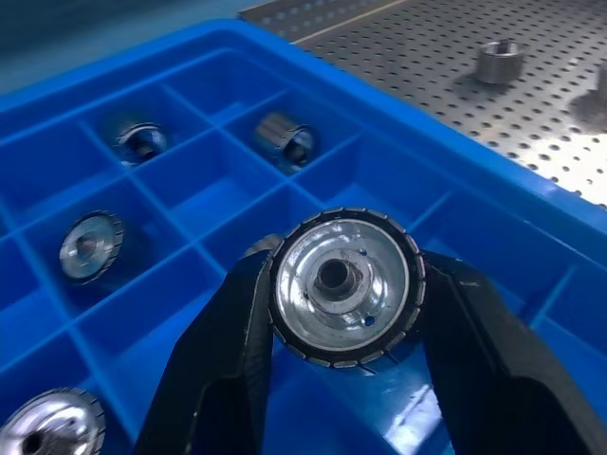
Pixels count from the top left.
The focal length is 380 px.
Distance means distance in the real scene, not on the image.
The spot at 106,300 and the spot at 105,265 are two centimetres apart.
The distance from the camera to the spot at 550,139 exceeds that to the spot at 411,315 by nineteen centimetres.
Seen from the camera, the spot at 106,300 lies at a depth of fourteen centimetres.
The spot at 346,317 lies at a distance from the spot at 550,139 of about twenty-six centimetres.
